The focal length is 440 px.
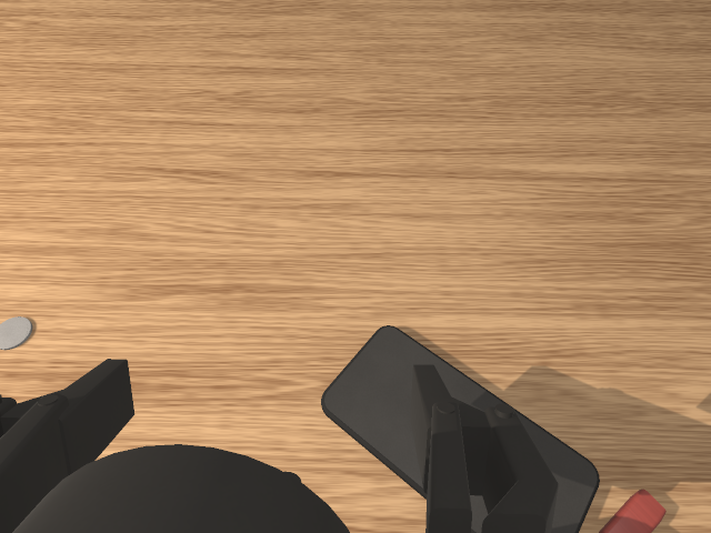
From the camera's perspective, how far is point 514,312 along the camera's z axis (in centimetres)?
29.1

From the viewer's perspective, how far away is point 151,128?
0.40 meters

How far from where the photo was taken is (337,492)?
22.8cm

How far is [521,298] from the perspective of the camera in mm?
297

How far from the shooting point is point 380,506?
0.736ft

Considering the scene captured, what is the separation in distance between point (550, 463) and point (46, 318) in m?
0.32

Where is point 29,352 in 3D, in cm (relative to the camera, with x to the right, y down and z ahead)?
(-20.2, 5.3, 27.3)

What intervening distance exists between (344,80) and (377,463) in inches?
14.30

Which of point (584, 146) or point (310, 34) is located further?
point (310, 34)

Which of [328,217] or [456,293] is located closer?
[456,293]

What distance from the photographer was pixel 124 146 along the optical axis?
1.268ft

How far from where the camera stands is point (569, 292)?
300 millimetres

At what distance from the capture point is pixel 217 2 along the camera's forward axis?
544mm

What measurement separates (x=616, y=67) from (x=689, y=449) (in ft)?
1.29

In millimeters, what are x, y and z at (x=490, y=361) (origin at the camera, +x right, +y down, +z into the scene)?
(83, 58, 271)

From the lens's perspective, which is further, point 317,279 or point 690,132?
point 690,132

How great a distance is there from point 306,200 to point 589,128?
0.27 meters

